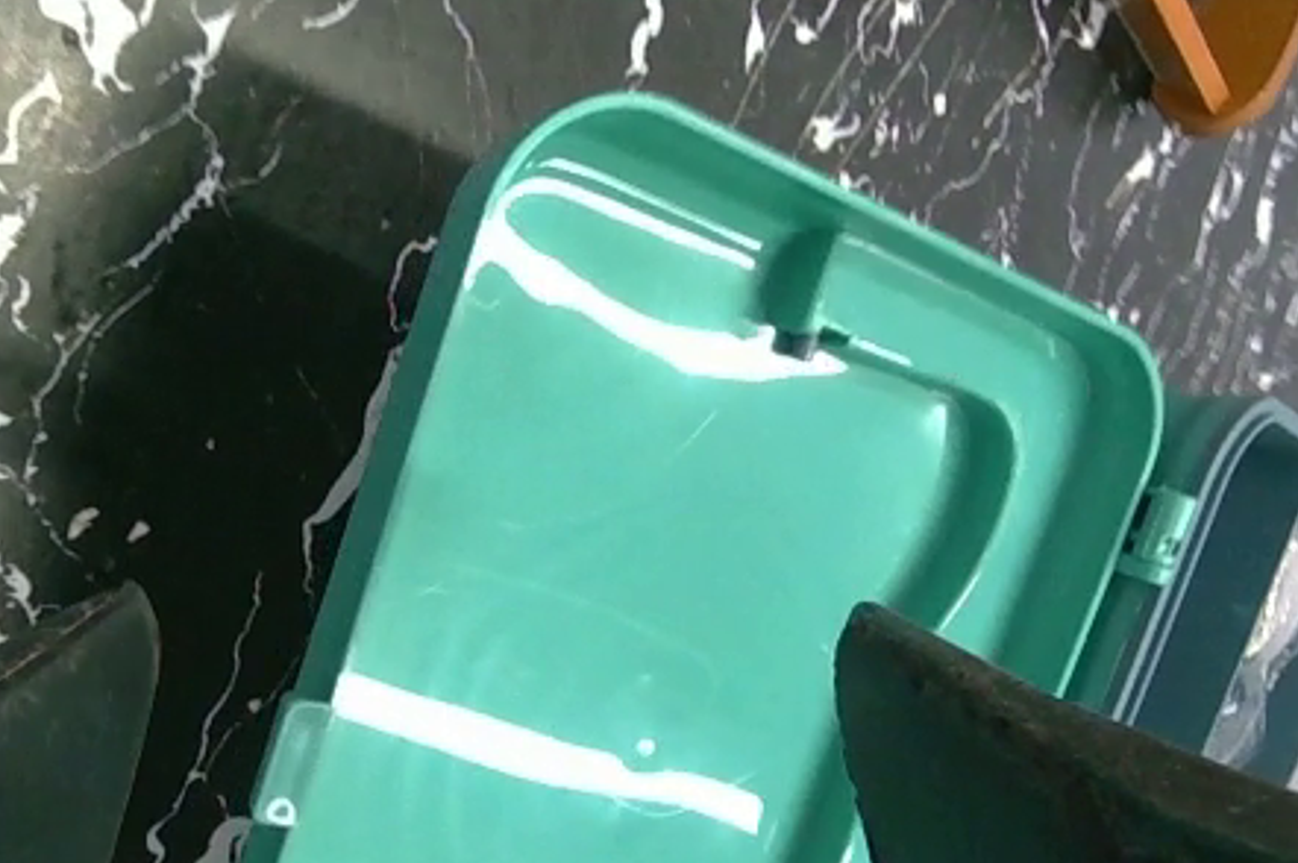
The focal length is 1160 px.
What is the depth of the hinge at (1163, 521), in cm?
23.4
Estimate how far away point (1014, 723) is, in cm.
9.8
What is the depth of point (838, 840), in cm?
24.3
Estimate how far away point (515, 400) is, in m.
0.187
